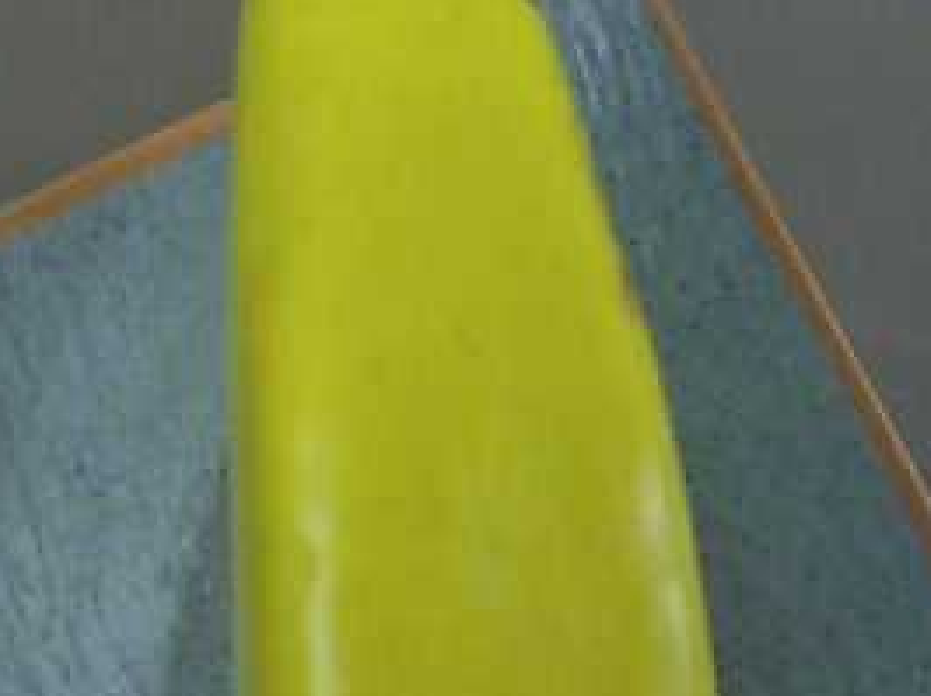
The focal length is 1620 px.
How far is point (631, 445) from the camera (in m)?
0.152
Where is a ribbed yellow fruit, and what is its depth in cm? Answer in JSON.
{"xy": [470, 620], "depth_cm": 13.9}
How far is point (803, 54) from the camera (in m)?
0.338
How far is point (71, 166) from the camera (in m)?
0.294
